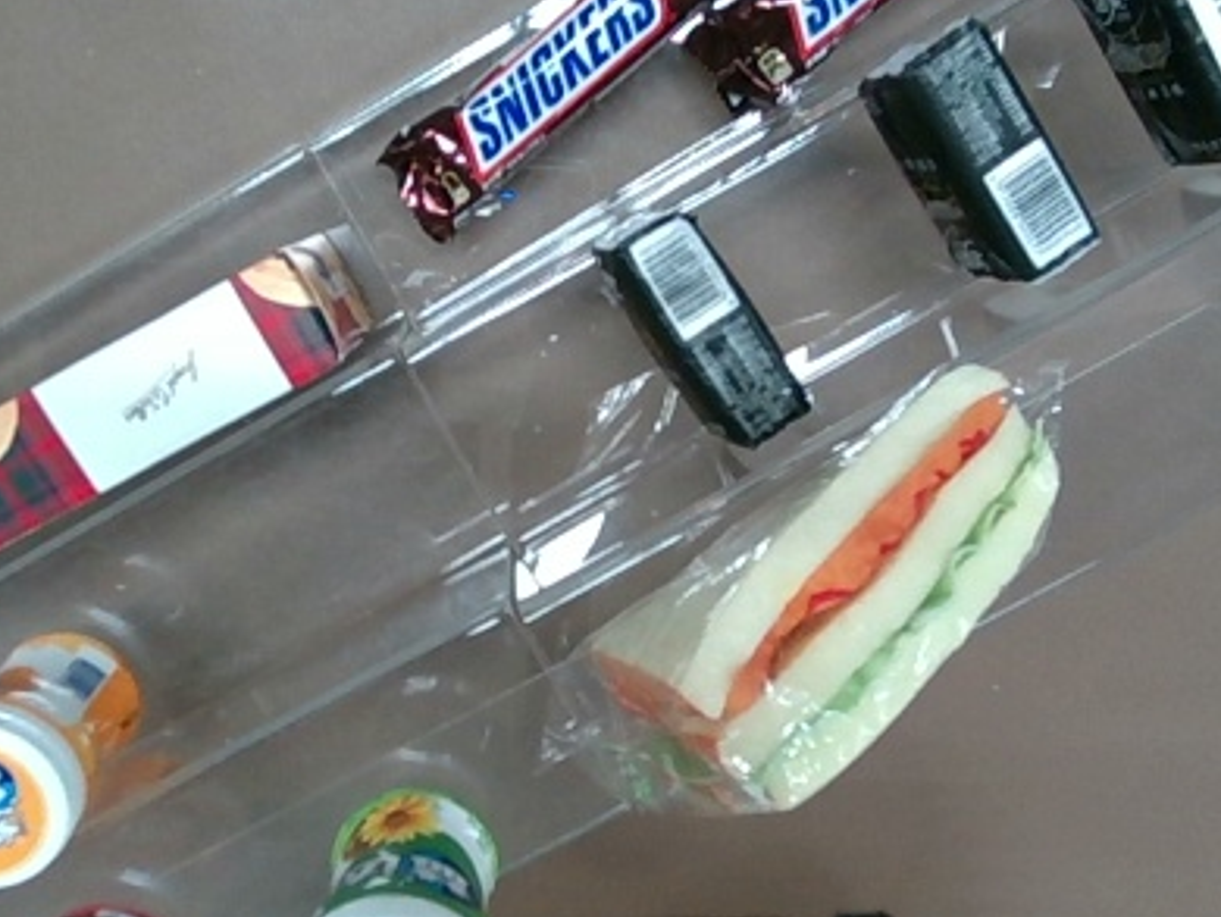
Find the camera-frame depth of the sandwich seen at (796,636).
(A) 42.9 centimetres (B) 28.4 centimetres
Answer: (B)
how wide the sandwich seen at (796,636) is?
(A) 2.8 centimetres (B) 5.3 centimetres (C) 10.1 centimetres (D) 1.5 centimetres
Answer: (B)
